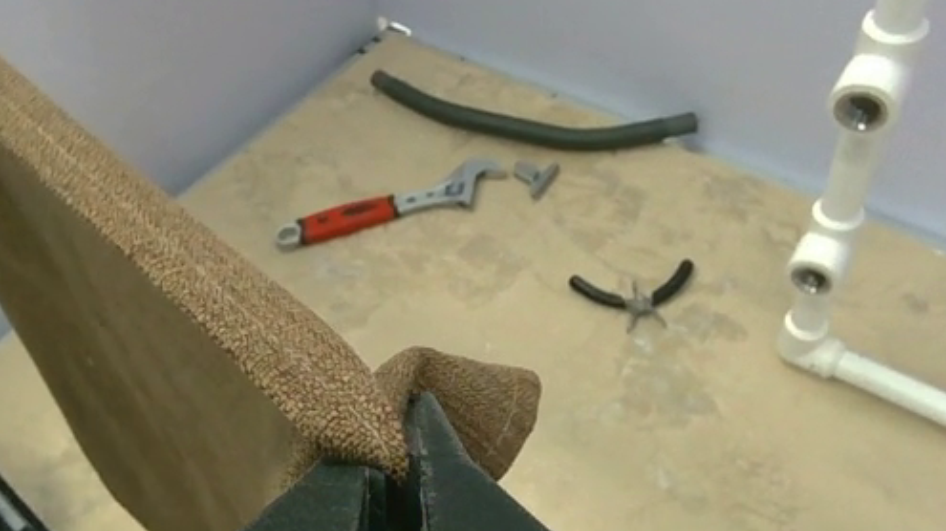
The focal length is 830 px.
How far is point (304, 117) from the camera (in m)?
1.009
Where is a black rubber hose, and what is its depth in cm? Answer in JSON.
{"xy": [482, 121], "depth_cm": 92.2}
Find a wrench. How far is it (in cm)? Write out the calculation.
Position in the image: (364, 214)
Edges: (280, 248), (504, 172)
Apparent size = √((504 − 280)² + (248 − 172)²) = 237 px
Physical size ≈ 25.2 cm
Distance = focal length × physical size / apparent size = 830 × 25.2 / 237 = 88.3 cm
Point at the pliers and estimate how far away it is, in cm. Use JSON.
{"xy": [641, 306], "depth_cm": 75.6}
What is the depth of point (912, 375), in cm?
67.7
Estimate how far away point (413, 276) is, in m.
0.830
